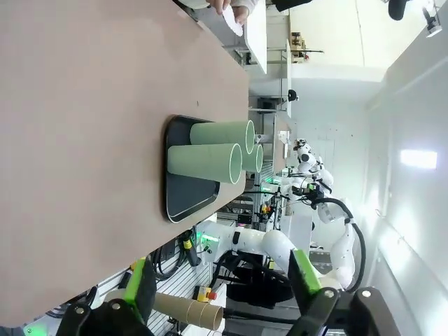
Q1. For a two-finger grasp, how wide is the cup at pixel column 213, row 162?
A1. 7.1 cm

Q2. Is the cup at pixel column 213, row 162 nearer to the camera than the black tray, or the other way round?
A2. The cup

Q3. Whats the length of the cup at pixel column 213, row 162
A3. 16.8 cm

